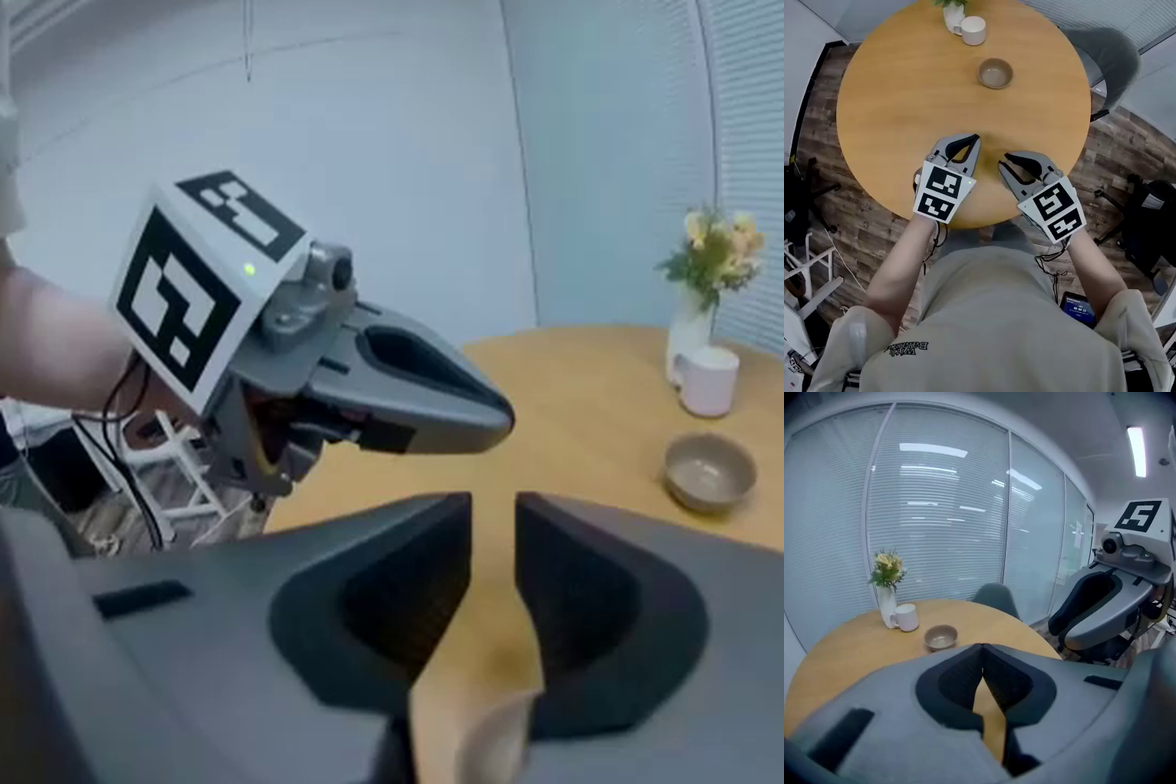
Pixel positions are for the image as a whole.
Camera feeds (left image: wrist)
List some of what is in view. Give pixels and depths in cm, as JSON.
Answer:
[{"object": "bowl", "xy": [711, 476], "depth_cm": 28.5}]

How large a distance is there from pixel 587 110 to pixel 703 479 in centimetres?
124.2

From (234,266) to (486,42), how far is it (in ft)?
6.883

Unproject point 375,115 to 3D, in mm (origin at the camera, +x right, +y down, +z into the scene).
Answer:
(-175, -1380, 1334)

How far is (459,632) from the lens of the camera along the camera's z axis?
286mm

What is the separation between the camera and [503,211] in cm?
151.2

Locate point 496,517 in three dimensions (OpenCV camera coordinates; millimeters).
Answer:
(122, 161, 385)

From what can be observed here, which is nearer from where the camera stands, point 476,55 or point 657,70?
point 657,70

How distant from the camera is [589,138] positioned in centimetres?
78.8

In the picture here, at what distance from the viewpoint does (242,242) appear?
0.115 metres

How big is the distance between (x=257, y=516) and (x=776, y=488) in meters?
1.802

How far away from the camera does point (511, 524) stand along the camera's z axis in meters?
0.369

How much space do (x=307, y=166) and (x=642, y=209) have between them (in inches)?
62.12

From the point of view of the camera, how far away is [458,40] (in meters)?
1.099

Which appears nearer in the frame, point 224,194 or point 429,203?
point 224,194

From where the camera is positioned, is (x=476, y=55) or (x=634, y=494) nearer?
(x=634, y=494)

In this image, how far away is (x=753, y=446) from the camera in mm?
280

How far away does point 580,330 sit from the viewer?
2.455ft
